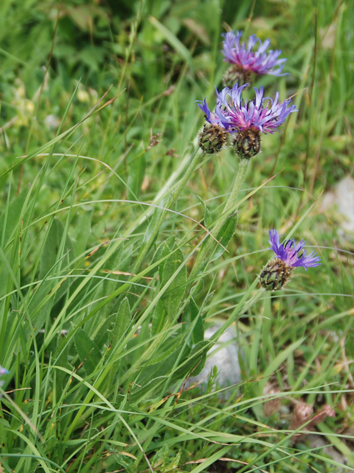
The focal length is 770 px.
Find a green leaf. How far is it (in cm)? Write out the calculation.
Location: (172, 291)
Endpoints: (158, 332), (179, 249)
Span in pixels = √((179 - 158)² + (332 - 249)²) = 86 px
Physical span ≈ 7.4 cm
Depth = focal length × physical span / span in pixels = 770 × 7.4 / 86 = 66.3 cm
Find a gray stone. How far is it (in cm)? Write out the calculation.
Location: (221, 359)
Endpoints: (218, 386), (226, 329)
Span in pixels = √((226 - 218)² + (386 - 329)²) = 58 px
Physical span ≈ 6.3 cm
Depth = focal length × physical span / span in pixels = 770 × 6.3 / 58 = 83.6 cm
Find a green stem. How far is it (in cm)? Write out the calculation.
Location: (223, 217)
Endpoints: (191, 281), (249, 159)
Span in pixels = √((249 - 191)² + (281 - 159)²) = 135 px
Physical span ≈ 11.4 cm
Depth = focal length × physical span / span in pixels = 770 × 11.4 / 135 = 65.0 cm
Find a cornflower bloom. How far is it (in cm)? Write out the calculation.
Location: (247, 116)
Endpoints: (201, 109), (283, 120)
Span in pixels = √((283 - 201)² + (120 - 109)²) = 83 px
Physical span ≈ 7.1 cm
Depth = focal length × physical span / span in pixels = 770 × 7.1 / 83 = 65.9 cm
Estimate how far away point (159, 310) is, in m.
0.680
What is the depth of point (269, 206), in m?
1.077
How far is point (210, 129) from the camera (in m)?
0.672
